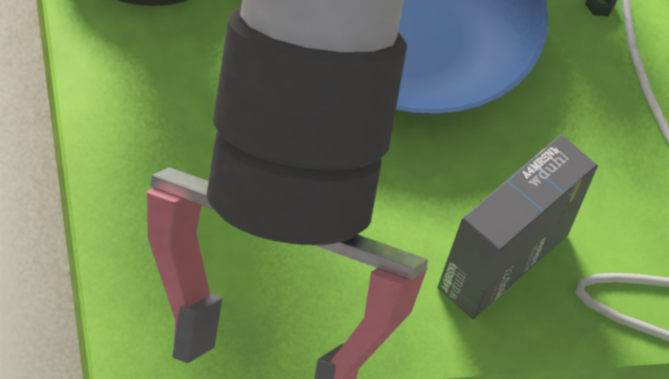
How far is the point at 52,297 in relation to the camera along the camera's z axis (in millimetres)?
2068

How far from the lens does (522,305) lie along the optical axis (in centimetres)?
137.8

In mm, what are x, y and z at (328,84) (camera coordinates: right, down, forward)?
(-2, -42, 1010)

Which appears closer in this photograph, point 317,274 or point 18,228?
point 317,274

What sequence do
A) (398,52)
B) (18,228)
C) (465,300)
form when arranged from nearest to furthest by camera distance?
(398,52) → (465,300) → (18,228)

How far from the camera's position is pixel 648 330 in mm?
1376

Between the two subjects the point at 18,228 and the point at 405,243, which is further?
the point at 18,228

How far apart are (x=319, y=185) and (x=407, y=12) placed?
0.46m

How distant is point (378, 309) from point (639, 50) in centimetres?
49.2

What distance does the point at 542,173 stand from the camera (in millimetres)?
1341

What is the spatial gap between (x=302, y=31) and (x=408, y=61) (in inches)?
17.72

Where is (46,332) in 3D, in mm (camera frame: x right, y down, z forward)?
(-234, 117, 2049)

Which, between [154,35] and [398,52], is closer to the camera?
[398,52]

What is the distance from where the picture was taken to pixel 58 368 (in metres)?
2.03

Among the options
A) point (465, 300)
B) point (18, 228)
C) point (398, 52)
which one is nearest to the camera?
point (398, 52)

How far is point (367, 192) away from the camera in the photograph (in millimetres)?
1046

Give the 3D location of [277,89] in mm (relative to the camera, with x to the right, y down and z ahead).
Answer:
(-23, -40, 1013)

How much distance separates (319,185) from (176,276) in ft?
0.32

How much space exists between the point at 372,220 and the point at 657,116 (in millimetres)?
188

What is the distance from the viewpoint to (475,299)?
1.35 m

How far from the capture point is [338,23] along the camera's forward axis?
1.01 m

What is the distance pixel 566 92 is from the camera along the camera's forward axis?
4.804 feet

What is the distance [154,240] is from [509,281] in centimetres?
33.1
